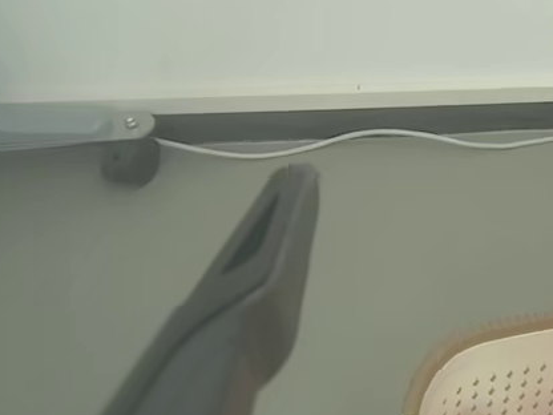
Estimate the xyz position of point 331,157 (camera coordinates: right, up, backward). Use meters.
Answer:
(0.067, 0.058, -0.780)

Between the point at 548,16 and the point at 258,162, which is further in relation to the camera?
the point at 258,162

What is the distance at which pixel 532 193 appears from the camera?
0.69 m

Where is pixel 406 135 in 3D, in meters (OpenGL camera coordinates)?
(0.155, 0.086, -0.771)

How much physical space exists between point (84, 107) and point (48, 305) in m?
0.22

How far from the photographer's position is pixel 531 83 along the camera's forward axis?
0.72 metres

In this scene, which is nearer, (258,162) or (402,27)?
(402,27)

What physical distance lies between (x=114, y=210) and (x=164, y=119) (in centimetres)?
11.6

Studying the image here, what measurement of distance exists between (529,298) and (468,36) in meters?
0.30

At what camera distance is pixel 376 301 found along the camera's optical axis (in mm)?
632

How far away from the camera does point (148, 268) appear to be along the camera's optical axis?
2.333 feet

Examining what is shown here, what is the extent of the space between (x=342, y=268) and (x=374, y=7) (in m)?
0.28

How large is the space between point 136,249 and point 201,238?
0.07 meters

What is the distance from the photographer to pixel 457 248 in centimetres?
65.8

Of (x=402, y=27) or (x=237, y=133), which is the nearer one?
(x=402, y=27)

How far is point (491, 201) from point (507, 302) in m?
0.14

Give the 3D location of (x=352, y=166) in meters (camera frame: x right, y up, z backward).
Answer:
(0.090, 0.046, -0.762)

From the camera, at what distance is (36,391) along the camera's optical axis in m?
0.64

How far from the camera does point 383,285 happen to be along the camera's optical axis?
0.64 metres

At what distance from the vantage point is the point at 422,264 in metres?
0.65

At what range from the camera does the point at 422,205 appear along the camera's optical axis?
0.70 metres
